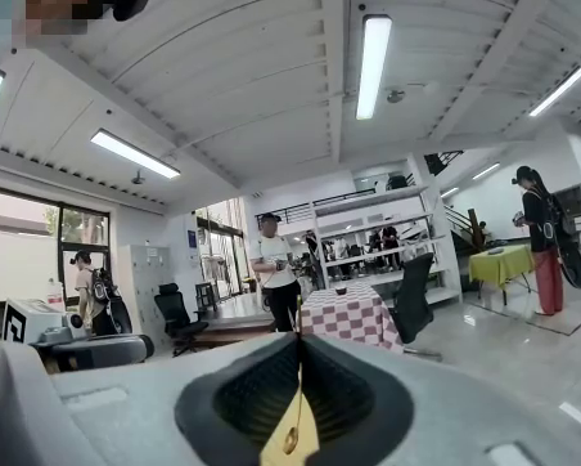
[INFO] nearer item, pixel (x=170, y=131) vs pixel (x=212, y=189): Pixel (x=170, y=131).
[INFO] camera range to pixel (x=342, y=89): 1.72 m.
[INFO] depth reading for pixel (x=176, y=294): 3.03 m.
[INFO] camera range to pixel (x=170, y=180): 3.23 m.
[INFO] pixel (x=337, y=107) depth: 2.05 m.
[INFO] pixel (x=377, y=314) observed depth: 1.20 m.
